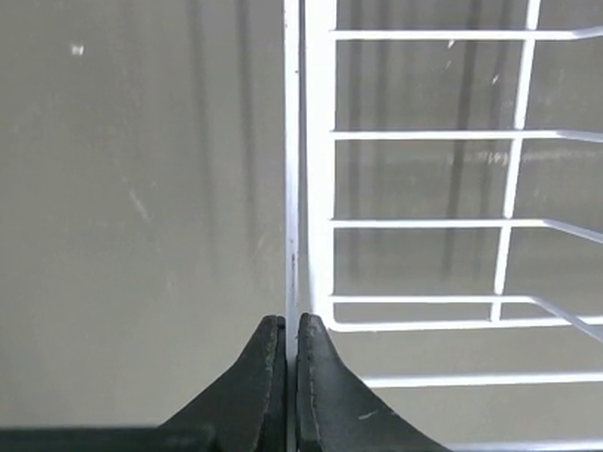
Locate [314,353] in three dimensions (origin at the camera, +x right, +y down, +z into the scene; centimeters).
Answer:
(0.3, 2.5, 11.4)

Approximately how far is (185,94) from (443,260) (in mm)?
119

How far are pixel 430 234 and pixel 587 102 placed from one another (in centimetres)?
7.4

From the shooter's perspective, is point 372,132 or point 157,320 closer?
point 372,132

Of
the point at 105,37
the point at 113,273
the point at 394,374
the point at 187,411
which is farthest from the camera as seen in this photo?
the point at 394,374

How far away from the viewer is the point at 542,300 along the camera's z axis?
243 mm

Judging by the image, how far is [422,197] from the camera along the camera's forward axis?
0.225m

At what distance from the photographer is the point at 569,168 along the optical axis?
8.79 inches

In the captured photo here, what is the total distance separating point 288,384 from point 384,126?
0.136 metres

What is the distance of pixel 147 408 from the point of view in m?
0.258

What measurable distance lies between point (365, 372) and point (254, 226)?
8.4 cm

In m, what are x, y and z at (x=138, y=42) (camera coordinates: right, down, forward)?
(-0.056, -0.063, 0.201)

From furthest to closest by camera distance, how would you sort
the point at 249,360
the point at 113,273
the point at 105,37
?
the point at 113,273 > the point at 105,37 > the point at 249,360

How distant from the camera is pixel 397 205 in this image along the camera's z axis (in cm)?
22.6

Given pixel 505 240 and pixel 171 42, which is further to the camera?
pixel 505 240

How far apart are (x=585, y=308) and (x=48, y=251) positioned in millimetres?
224

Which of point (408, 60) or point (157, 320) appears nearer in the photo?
point (408, 60)

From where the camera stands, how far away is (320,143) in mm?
213

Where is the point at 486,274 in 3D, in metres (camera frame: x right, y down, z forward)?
(0.076, 0.020, 0.238)

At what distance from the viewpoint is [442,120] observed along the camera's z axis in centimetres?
21.5

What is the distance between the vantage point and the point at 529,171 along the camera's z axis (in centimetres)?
22.3

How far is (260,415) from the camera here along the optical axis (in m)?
0.083

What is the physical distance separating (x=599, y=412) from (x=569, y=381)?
25mm
